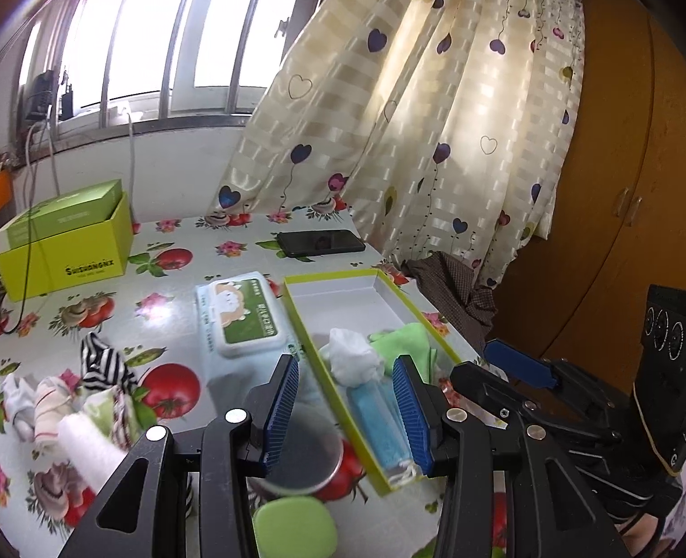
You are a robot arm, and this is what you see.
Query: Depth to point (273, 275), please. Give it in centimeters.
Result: 41.6 centimeters.
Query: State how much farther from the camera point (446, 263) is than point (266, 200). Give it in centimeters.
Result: 14.0 centimeters.
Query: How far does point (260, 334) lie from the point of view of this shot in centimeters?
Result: 23.0 centimeters.
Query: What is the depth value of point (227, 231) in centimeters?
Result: 50.2 centimeters.
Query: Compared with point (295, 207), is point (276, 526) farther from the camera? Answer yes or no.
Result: No.
